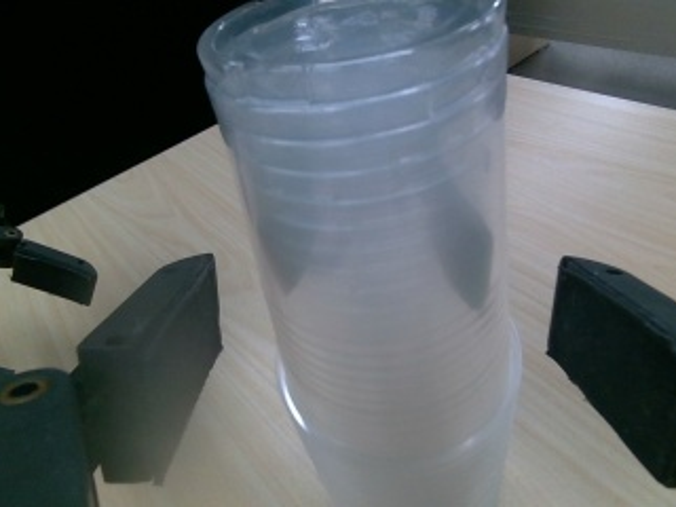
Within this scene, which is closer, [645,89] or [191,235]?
[191,235]

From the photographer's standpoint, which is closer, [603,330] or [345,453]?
[603,330]

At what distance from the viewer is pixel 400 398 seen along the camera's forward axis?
10.6 centimetres

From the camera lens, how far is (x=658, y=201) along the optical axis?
29.6 centimetres

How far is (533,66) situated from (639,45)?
21.72 inches

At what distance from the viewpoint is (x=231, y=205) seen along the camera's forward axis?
0.380m

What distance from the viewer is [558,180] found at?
1.080 ft

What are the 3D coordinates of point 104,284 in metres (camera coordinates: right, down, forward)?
(-0.171, 0.022, 0.337)

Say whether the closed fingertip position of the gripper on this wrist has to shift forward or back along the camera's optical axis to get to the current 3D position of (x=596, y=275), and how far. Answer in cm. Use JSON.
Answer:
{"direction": "back", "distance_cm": 2.6}

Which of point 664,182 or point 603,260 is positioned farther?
point 664,182

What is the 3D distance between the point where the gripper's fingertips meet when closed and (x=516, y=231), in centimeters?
21.6

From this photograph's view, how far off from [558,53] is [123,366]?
7.692ft

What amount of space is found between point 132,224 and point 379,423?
0.339 meters

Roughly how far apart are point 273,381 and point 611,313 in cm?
19.7

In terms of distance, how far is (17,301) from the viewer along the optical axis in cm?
34.0

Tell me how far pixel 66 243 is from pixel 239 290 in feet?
0.610

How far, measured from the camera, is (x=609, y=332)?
0.081 m

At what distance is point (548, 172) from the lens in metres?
0.338

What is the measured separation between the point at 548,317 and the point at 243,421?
0.169 meters

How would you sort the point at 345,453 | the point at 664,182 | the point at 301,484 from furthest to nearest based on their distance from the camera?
the point at 664,182 → the point at 301,484 → the point at 345,453

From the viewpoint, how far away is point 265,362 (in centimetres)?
25.8

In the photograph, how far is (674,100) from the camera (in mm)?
1526

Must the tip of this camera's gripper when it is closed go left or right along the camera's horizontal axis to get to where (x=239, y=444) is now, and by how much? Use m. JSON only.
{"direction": "left", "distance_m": 0.058}

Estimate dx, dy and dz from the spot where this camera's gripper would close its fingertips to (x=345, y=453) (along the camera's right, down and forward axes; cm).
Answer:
(-0.8, 4.7, 1.0)

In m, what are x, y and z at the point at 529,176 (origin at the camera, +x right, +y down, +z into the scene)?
(0.142, -0.057, 0.338)

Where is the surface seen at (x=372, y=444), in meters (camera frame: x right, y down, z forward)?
(0.009, 0.049, 0.116)

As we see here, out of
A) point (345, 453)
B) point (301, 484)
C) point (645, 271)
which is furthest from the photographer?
point (645, 271)
